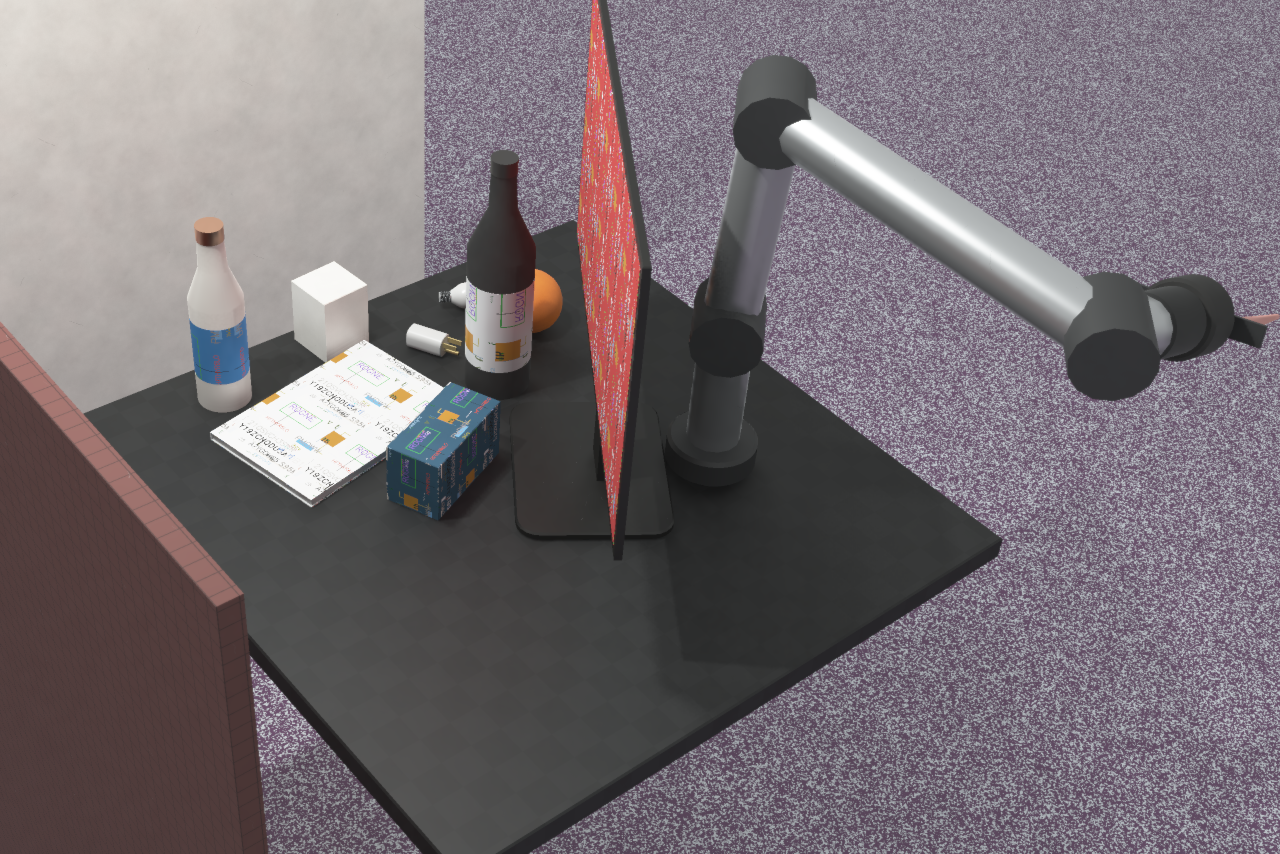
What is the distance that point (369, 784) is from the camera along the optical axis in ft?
5.234

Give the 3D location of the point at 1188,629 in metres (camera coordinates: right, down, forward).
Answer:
(0.955, 0.353, 3.037)

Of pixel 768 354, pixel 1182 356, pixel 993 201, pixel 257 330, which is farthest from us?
pixel 993 201

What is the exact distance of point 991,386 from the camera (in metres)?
3.522

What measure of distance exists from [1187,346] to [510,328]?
2.412 feet

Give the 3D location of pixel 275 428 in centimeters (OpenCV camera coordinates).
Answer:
(-40.1, 0.2, 192.1)

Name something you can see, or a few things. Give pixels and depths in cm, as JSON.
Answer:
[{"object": "book", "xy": [329, 422], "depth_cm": 193.6}, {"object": "box", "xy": [443, 450], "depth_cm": 181.8}]

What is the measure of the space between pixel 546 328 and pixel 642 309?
655 mm

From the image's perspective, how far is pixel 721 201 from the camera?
396.8cm

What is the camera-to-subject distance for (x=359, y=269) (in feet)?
8.540

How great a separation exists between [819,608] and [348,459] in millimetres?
532

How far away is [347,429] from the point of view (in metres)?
1.929

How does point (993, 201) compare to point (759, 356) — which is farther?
point (993, 201)

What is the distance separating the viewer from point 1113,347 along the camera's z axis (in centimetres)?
146.9

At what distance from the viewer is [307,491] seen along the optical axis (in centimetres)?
184.8

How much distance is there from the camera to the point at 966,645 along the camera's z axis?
2.965m

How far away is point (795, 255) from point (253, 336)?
1594 millimetres

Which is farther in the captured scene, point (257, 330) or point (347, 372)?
point (257, 330)
